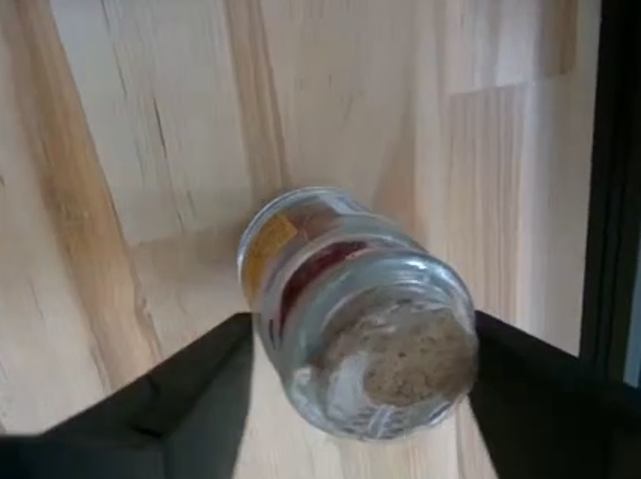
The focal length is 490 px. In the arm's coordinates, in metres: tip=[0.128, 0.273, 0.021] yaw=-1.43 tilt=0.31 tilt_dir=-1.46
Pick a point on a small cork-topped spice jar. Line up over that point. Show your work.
Small cork-topped spice jar: pixel (361, 303)
Spot straight below the gripper: (358, 330)
Error right in the picture ≈ -0.009 m
Error up in the picture ≈ 0.018 m
Picture right, in the arm's axes = (cos(yaw), sin(yaw)) = (cos(-1.43), sin(-1.43)) = (0.140, -0.990)
Picture up, in the arm's axes = (-sin(yaw), cos(yaw)) = (0.990, 0.140)
Move = error right × picture right + error up × picture up = -0.009 × (0.140, -0.990) + 0.018 × (0.990, 0.140) = (0.017, 0.011) m
Target = tip + move = (0.128, 0.273) + (0.017, 0.011) = (0.145, 0.284) m
Length of the move = √(0.017² + 0.011²) = 0.02025 m
Lined up before the move (within 0.02 m)? 0.02025 ≥ 0.02, so no
